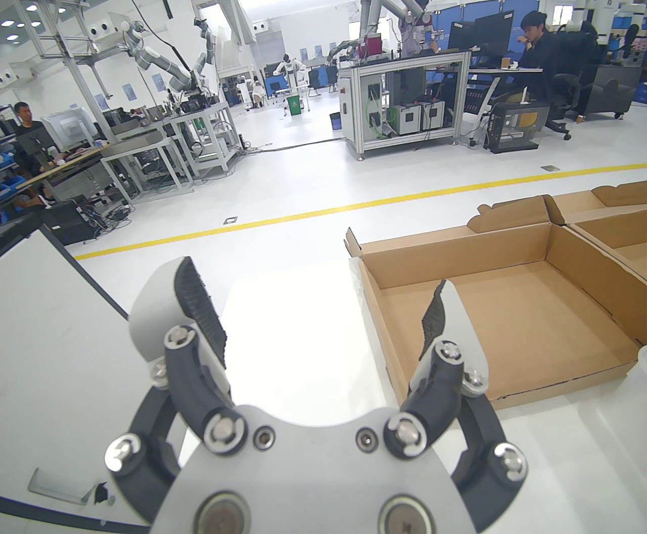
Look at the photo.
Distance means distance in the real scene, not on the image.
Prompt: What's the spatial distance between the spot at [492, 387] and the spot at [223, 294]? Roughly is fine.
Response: 5 ft

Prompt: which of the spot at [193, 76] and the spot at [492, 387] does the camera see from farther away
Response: The spot at [193, 76]

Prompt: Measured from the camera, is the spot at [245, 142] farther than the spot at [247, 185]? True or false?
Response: True

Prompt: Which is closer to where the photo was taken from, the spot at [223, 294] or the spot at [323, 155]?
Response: The spot at [223, 294]

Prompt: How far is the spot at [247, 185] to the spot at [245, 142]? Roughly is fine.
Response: 7 ft

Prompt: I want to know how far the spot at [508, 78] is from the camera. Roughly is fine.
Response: 8 ft

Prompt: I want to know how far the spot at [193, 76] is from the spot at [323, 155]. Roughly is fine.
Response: 7 ft

